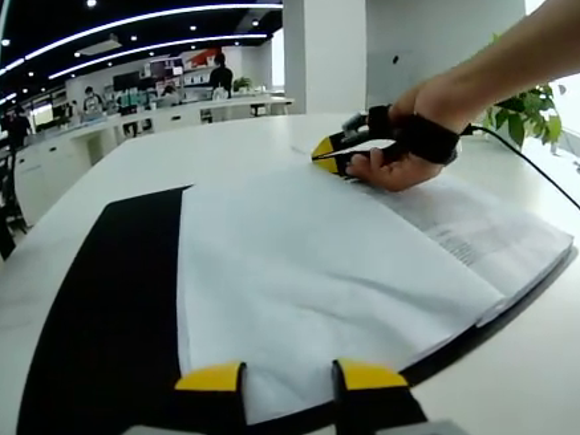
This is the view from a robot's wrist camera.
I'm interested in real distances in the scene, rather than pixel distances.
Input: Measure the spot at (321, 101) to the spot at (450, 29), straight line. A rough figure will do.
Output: ~169 cm
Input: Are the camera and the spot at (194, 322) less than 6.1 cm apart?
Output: no
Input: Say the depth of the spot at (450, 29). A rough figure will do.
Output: Looks like 208 cm.
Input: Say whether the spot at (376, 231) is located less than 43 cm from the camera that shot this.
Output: yes
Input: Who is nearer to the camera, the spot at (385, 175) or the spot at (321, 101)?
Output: The nearer one is the spot at (385, 175).
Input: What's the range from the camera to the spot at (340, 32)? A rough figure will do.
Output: Depth: 243 cm.
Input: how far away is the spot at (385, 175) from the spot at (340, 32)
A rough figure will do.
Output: Looks like 291 cm.
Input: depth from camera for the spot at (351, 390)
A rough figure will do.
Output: About 8 cm from the camera.
